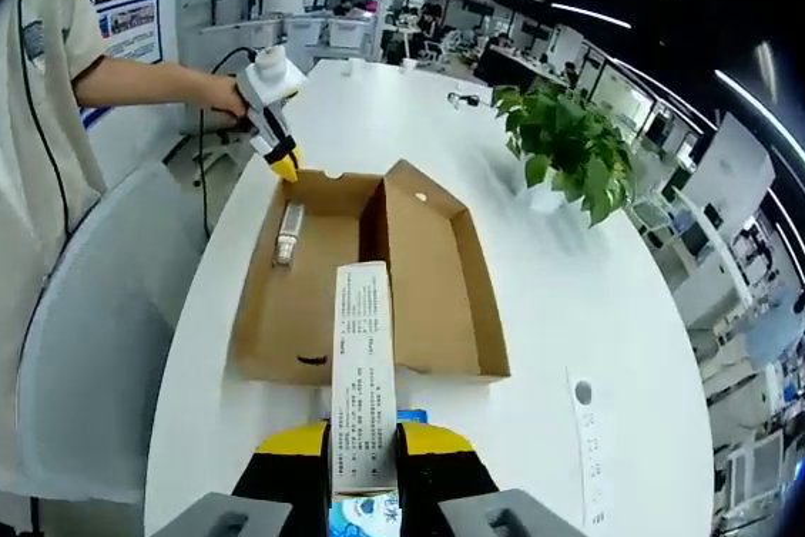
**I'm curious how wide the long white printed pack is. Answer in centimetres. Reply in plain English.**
Around 2.6 cm across.

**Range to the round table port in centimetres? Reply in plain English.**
It's about 35.6 cm away.

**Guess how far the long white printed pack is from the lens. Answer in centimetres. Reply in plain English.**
I'd estimate 12.6 cm.

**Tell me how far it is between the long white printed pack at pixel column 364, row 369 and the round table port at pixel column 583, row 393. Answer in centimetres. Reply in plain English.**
Straight line: 42.8 cm.

